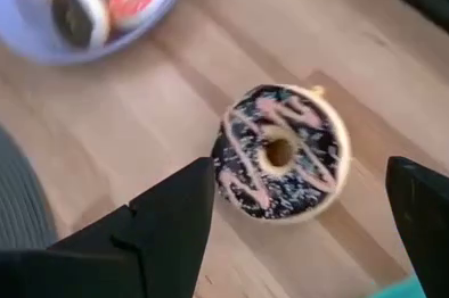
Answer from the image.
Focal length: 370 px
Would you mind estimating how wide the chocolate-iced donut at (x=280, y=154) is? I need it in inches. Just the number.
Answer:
3.0
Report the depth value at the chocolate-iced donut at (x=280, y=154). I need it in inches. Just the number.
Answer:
8.5
